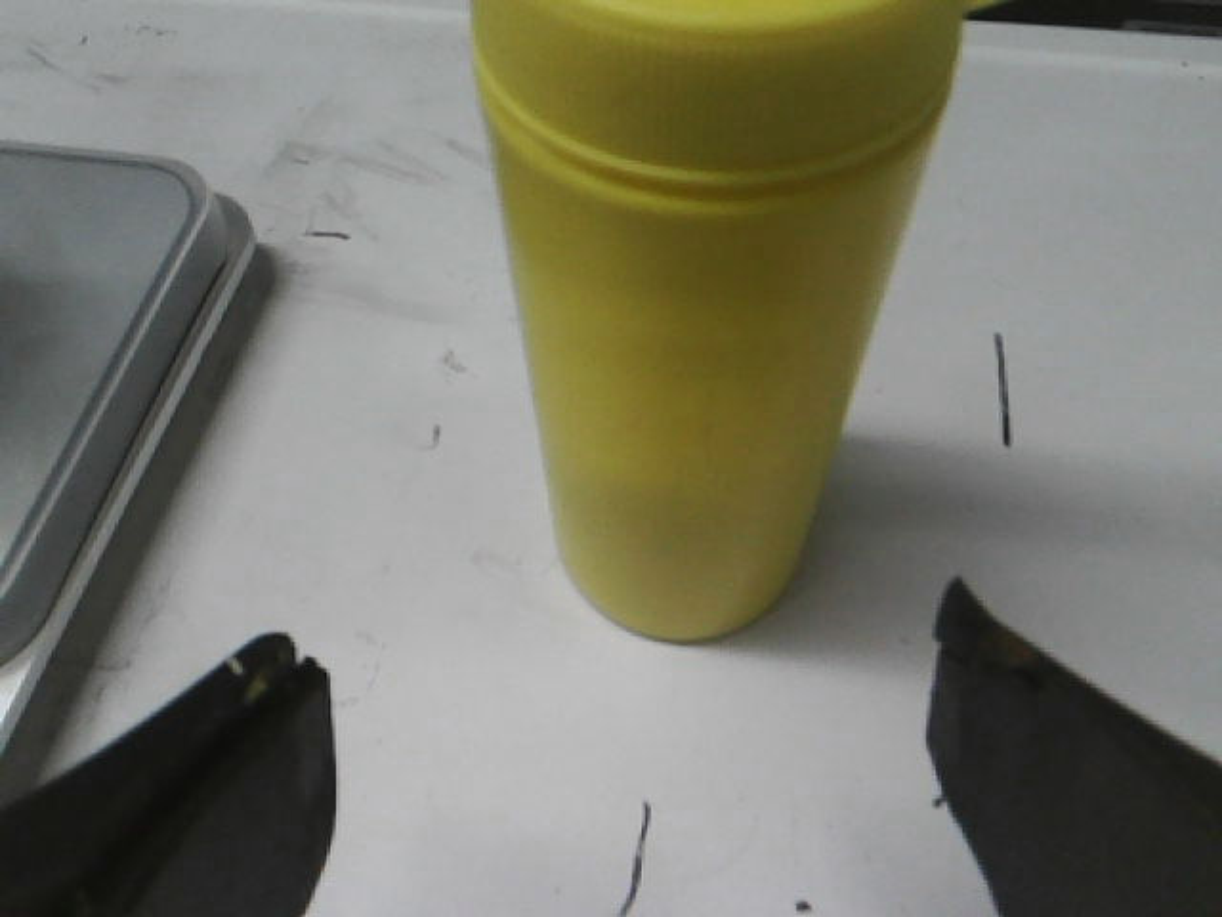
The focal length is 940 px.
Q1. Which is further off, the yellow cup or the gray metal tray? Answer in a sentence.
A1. The gray metal tray lies farther out.

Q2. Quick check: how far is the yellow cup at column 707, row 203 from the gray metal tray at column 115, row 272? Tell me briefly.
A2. Around 196 millimeters.

